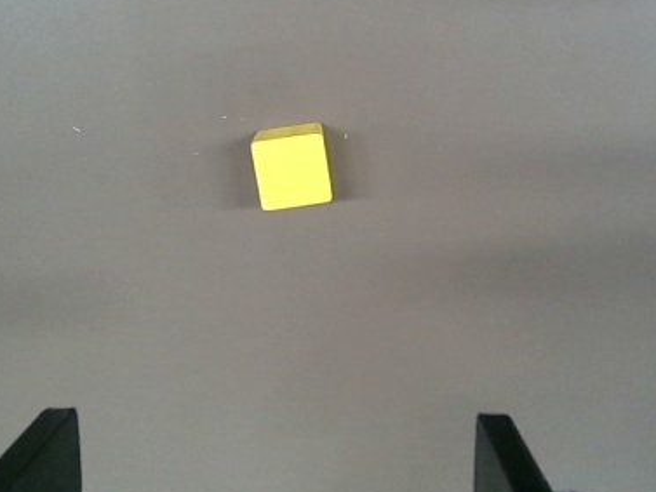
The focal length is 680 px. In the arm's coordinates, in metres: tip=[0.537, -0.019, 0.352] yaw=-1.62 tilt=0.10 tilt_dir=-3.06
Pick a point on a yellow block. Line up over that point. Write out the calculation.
Yellow block: at (291, 155)
Spot straight below the gripper: (301, 177)
Gap right in the image ≈ -0.007 m
Gap up in the image ≈ 0.016 m
Image right, in the arm's axes = (cos(yaw), sin(yaw)) = (cos(-1.62), sin(-1.62)) = (-0.049, -0.999)
Image up, in the arm's axes = (-sin(yaw), cos(yaw)) = (0.999, -0.049)
Move = gap right * image right + gap up * image up = -0.007 * (-0.049, -0.999) + 0.016 * (0.999, -0.049) = (0.016, 0.006) m
New position = tip + move = (0.537, -0.019) + (0.016, 0.006) = (0.553, -0.013) m
Length of the move = sqrt(0.016^2 + 0.006^2) = 0.017 m
Lined up before moving (within 0.02 m)? 0.017 < 0.02, so yes
